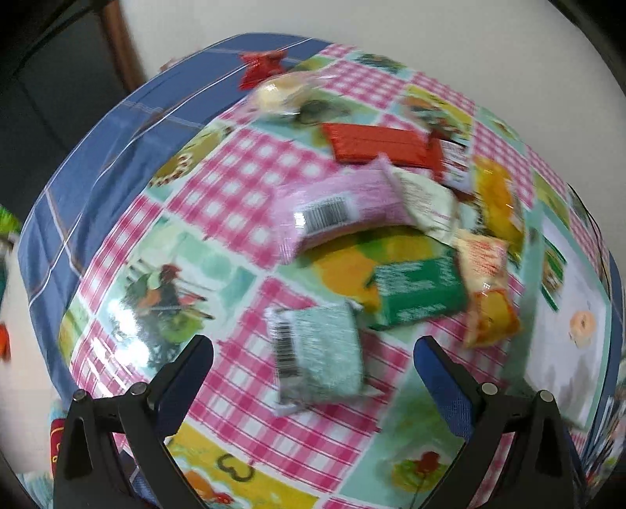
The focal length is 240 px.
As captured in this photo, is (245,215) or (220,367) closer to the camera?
(220,367)

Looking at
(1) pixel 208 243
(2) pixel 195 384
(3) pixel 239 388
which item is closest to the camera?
(2) pixel 195 384

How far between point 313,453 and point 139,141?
37.3 centimetres

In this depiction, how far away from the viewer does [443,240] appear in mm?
173

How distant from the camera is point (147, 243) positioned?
0.174m

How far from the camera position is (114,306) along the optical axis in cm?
15.3

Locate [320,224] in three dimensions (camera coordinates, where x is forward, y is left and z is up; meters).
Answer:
(0.154, -0.006, 0.029)

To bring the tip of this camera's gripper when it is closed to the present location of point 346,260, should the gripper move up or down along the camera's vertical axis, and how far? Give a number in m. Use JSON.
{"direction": "up", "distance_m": 0.041}

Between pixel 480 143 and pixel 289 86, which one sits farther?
pixel 480 143

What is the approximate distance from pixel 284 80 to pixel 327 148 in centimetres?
9.3

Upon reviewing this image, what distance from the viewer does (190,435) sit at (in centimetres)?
12.5

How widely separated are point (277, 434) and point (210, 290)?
0.369 ft

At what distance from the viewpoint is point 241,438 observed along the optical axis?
5.06 inches

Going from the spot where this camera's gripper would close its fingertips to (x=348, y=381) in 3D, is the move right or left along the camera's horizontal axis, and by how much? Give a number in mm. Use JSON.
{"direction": "right", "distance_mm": 21}

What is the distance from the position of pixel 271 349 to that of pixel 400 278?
0.098 m

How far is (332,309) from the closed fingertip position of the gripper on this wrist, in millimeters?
20

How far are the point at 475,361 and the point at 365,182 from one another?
17.1cm

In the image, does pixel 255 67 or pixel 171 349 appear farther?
pixel 255 67

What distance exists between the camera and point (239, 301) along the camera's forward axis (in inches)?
6.46

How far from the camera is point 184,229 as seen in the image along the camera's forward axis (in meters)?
0.180

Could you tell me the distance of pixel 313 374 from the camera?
12.6cm

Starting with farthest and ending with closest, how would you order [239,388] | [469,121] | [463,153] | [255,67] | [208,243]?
[469,121] > [255,67] > [463,153] > [208,243] > [239,388]

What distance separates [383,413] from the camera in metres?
0.140

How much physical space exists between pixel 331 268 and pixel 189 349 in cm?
11.6

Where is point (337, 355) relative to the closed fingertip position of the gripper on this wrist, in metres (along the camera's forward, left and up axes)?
(0.001, -0.015, -0.015)

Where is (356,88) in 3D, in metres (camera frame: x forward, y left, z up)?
(0.257, -0.061, 0.247)

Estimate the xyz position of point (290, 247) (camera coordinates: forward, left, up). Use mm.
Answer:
(160, 14, 14)
